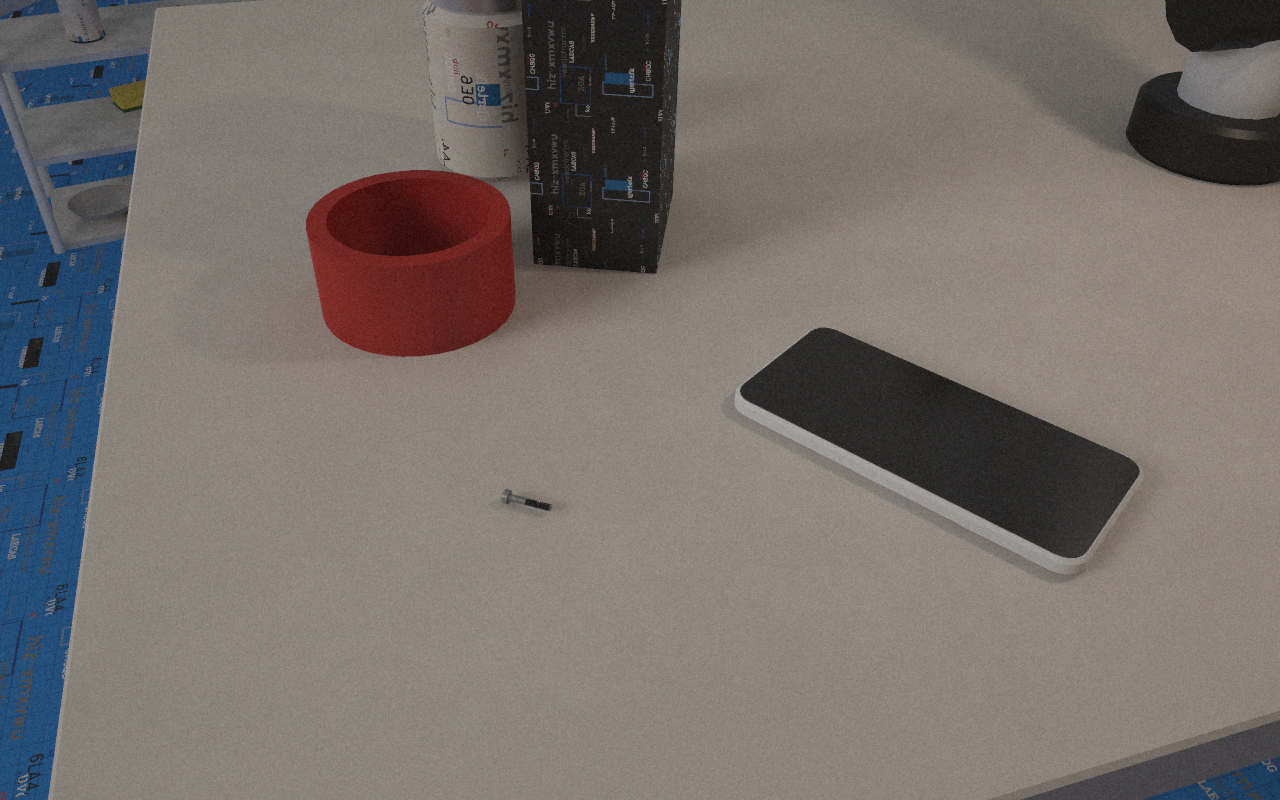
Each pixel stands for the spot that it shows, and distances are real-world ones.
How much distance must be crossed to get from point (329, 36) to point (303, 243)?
1.061 ft

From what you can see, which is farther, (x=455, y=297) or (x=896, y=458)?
(x=455, y=297)

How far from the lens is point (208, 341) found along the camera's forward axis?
19.27 inches

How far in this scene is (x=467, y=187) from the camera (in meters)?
0.515

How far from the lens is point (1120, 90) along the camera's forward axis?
76.0 centimetres

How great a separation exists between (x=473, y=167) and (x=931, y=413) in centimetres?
31.1

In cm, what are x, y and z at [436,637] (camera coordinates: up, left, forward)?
(-8.1, 6.9, 35.7)

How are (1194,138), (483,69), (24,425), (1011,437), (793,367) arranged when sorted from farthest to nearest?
(24,425) > (1194,138) > (483,69) > (793,367) > (1011,437)

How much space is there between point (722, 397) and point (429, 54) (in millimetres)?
277

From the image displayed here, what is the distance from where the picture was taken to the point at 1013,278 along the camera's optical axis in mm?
550

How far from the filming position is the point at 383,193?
0.520m

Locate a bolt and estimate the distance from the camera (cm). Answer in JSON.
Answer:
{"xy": [523, 500], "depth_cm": 40.4}

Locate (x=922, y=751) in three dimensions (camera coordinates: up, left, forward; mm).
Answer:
(-109, -88, 326)

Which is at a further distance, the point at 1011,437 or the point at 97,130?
the point at 97,130

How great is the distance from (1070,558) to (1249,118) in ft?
1.318

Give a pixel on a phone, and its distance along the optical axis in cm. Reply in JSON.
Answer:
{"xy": [946, 447], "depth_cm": 42.8}

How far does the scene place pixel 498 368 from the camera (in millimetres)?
478

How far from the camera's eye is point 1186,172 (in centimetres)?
64.5

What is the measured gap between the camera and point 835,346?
1.585 feet
